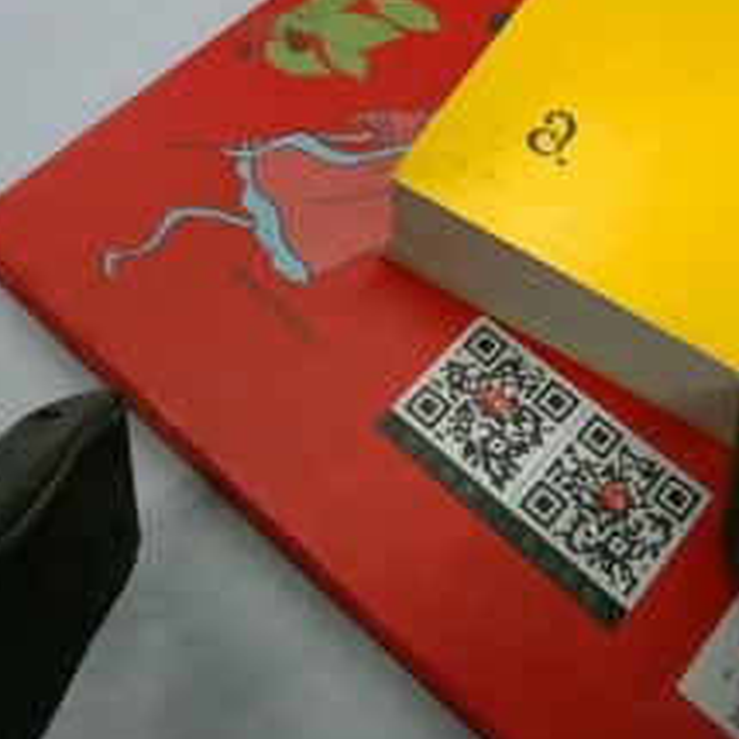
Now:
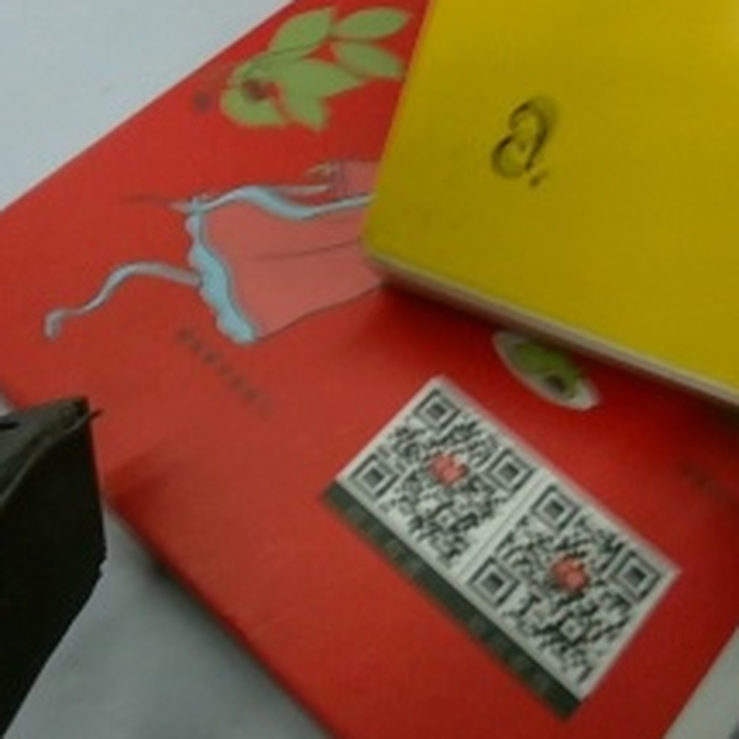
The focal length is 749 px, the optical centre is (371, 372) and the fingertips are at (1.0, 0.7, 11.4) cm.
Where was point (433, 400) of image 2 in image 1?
[482, 335]
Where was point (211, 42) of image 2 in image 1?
out of view
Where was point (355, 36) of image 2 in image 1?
out of view
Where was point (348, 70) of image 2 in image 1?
[387, 22]
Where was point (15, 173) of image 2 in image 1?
[59, 121]
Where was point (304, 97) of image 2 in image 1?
[346, 48]
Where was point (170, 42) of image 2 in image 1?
out of view
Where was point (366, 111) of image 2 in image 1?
[405, 63]
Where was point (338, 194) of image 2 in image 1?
[383, 141]
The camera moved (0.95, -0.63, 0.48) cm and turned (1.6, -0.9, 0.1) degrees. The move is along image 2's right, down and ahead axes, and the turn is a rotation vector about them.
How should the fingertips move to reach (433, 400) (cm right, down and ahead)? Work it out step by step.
In image 1: (482, 335)
Lens distortion: small
With the camera's turn undone = (482, 335) rotated by (-1.6, 0.9, -0.1) degrees = (494, 356)
Disparity in x = 494 - 433 = 61 px
Pixels from centre = 494 - 371 = 123 px
Depth = (focal length * move right - pixels from centre * move ahead) / disparity = (749 * 0.95 - 123 * 0.48) / 61 = (711.55 - 59.04) / 61 = 652.51 / 61 = 10.7 cm
Right of the camera = (x - centre x) * depth / focal length = (433 - 371) * 10.7 / 749 = 0.9 cm
Down from the camera = (y - centre y) * depth / focal length = (400 - 372) * 10.7 / 749 = 0.4 cm
Offset = (right, down, depth) - fingertips = (0.9, 0.4, 10.7) - (1.0, 0.7, 11.4) = (-0.1, -0.3, -0.7) cm
Between the fingers? yes
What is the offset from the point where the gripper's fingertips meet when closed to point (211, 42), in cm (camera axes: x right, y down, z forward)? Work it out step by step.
In image 1: out of view, so can't triangulate
Depth: about 15.5 cm
Right of the camera = (x - centre x) * depth / focal length = (211 - 371) * 15.5 / 749 = -3.3 cm
Down from the camera = (y - centre y) * depth / focal length = (42 - 372) * 15.5 / 749 = -6.8 cm
Offset = (right, down, depth) - fingertips = (-3.3, -6.8, 15.5) - (1.0, 0.7, 11.4) = (-4.3, -7.5, 4.1) cm
Between the fingers? no
